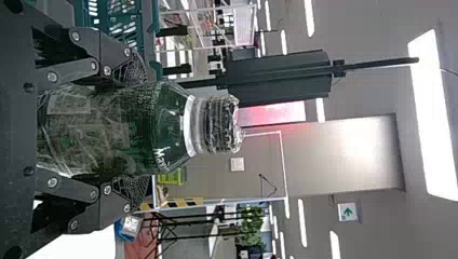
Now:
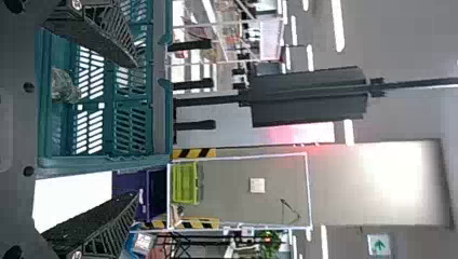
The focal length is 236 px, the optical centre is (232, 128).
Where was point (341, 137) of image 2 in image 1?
[313, 116]
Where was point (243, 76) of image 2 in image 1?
[219, 62]
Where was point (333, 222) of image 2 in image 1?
[305, 192]
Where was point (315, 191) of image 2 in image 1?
[290, 166]
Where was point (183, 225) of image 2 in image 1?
[168, 205]
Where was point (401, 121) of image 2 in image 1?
[364, 100]
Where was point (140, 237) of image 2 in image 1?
[128, 220]
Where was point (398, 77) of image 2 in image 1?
[358, 59]
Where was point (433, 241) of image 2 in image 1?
[389, 202]
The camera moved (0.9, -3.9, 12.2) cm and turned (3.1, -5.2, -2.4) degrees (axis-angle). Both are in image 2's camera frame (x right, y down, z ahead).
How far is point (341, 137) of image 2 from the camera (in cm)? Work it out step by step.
Match in image 1: (313, 116)
Lens distortion: small
Without the rotation = (313, 116) rotated by (-3.1, 5.2, 2.4) degrees = (338, 133)
Parallax in y = 133 - 137 = -4 px, too small to triangulate
Depth by eye ≈ 397.8 cm
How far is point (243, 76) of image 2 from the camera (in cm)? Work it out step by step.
Match in image 1: (219, 62)
Lens distortion: small
Without the rotation = (219, 62) rotated by (-3.1, 5.2, 2.4) degrees = (243, 76)
Parallax in x = 243 - 243 = 0 px, too small to triangulate
Depth by eye ≈ 944.5 cm
